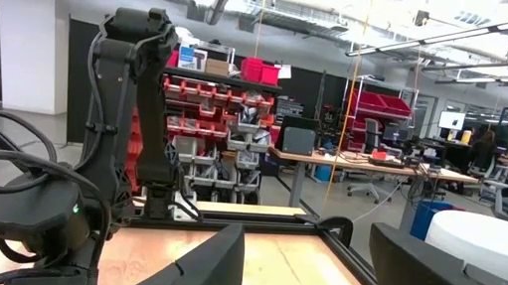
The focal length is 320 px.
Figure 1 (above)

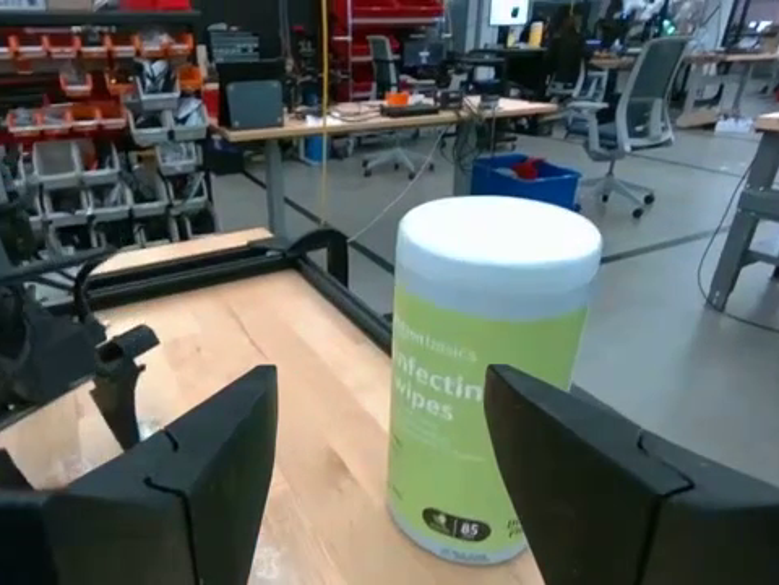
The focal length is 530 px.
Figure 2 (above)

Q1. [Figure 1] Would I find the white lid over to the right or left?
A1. right

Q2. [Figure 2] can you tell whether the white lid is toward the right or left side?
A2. right

